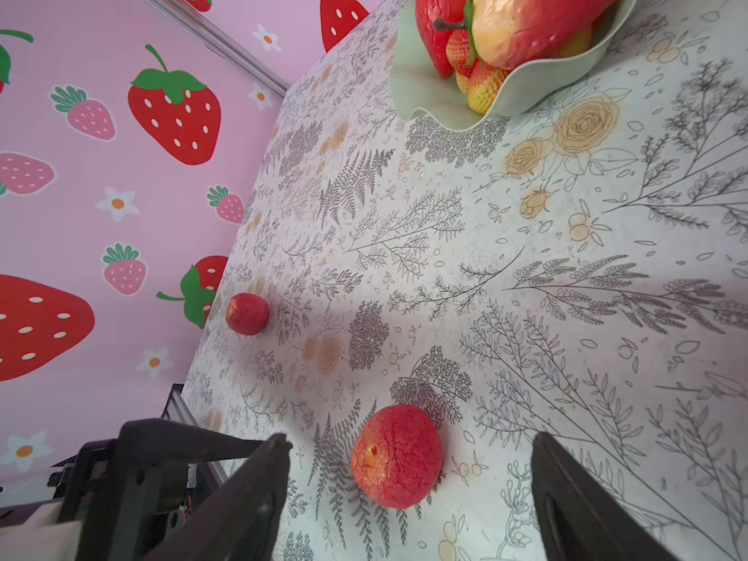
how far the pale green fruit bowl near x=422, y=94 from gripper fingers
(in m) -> 0.250 meters
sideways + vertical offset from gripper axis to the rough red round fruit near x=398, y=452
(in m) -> 0.005 meters to the left, then 0.077 meters down
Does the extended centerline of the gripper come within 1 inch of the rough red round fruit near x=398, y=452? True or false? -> False
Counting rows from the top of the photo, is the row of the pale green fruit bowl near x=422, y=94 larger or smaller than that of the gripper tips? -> Smaller
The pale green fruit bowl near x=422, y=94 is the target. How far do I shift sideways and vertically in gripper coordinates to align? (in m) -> 0.014 meters to the right, then 0.094 meters up
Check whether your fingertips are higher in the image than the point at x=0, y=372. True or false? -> False
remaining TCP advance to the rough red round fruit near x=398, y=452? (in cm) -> 5.4 centimeters
